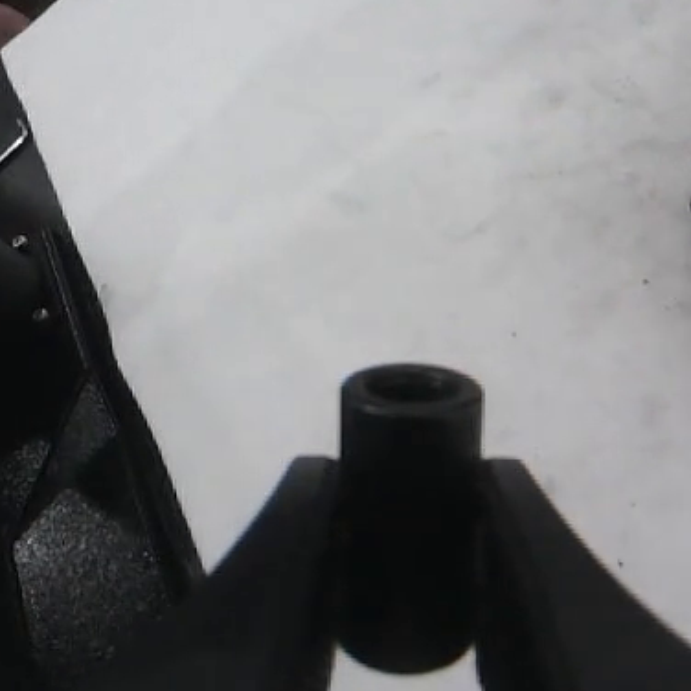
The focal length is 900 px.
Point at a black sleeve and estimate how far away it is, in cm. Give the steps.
Pixel: (408, 515)
Endpoints: (399, 674), (415, 363)
Span in pixels = sqrt((415 - 399)**2 + (674 - 363)**2) = 311 px
Actual span ~ 3.7 cm
Depth = focal length * actual span / span in pixels = 900 * 3.7 / 311 = 10.7 cm
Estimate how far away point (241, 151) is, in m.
0.499
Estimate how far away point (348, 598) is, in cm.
11.0
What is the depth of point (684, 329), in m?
0.315
